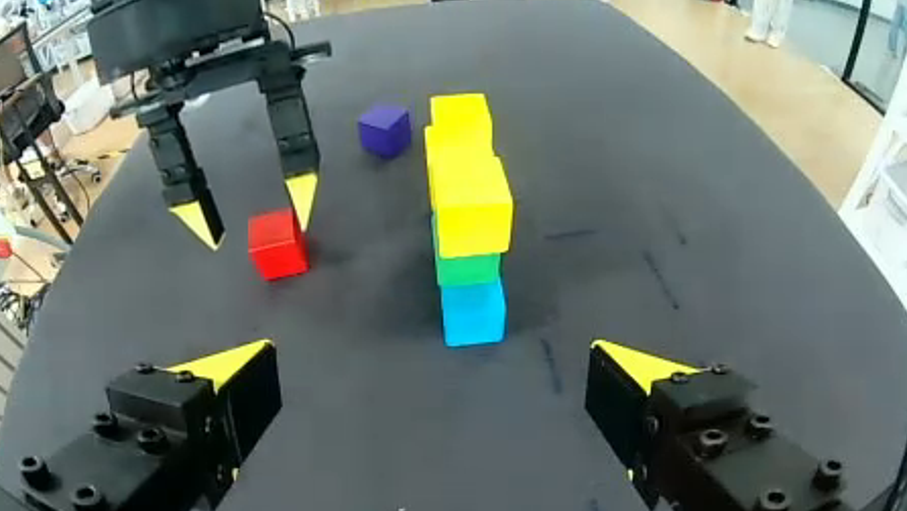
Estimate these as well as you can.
required jaw opening for the small purple cube = 4.2 centimetres.
the small purple cube depth value = 32.7 centimetres.
